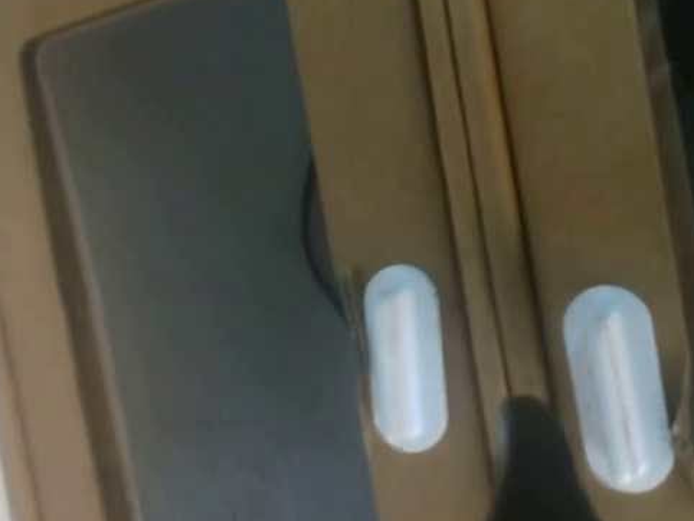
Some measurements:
Give the 3D distance separating the surface at (657, 423) and the surface at (49, 266). Answer in a sentence.
distance from the surface at (657, 423) to the surface at (49, 266) is roughly 15 cm

What depth does the camera see the surface at (75, 97) at? Answer in a sentence.
The depth of the surface at (75, 97) is 22 cm.

Which one's further back, the surface at (448, 323) or the surface at (49, 266)? Answer in a sentence.
Measured from the camera, the farther of the surface at (448, 323) and the surface at (49, 266) is the surface at (49, 266).

